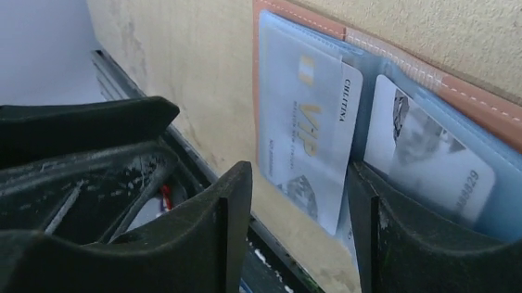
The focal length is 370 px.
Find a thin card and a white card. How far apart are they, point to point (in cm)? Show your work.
Thin card: at (310, 91), depth ≈ 14.5 cm
White card: at (425, 161), depth ≈ 11.0 cm
Gap in the image plane ≈ 4.2 cm
Depth gap = 14.5 − 11.0 = 3.5 cm
Straight-line distance = √(gap in the image plane² + depth gap²) = √(4.2² + 3.5²) = 5.5 cm
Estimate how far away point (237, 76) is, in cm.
21.7
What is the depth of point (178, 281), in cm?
6.2
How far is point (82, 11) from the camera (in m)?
0.548
